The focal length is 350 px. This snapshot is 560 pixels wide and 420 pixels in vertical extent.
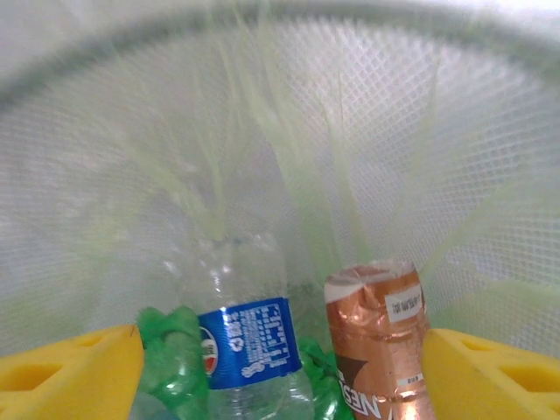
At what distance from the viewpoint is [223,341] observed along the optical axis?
0.186 m

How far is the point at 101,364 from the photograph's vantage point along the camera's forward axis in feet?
0.244

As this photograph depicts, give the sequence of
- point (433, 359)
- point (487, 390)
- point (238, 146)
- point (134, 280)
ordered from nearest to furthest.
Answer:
point (487, 390) < point (433, 359) < point (238, 146) < point (134, 280)

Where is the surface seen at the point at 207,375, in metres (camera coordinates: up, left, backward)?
(-0.090, 0.040, -0.189)

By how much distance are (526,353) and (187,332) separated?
0.584 feet

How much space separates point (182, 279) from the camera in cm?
22.9

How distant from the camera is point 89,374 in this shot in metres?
0.070

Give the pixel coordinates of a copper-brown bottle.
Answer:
[381,341]

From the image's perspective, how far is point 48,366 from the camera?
0.231 feet

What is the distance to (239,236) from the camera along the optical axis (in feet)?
0.737

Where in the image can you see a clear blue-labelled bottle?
[245,346]

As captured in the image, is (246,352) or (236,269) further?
(236,269)

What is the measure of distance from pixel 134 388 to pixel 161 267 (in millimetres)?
140

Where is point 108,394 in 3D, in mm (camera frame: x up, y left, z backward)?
(-41, 39, -77)

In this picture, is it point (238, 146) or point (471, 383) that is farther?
point (238, 146)

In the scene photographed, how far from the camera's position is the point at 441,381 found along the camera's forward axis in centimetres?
8.3

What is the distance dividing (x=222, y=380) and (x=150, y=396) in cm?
4.7

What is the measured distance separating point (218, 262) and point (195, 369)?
0.209 ft

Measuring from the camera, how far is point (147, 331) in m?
0.211
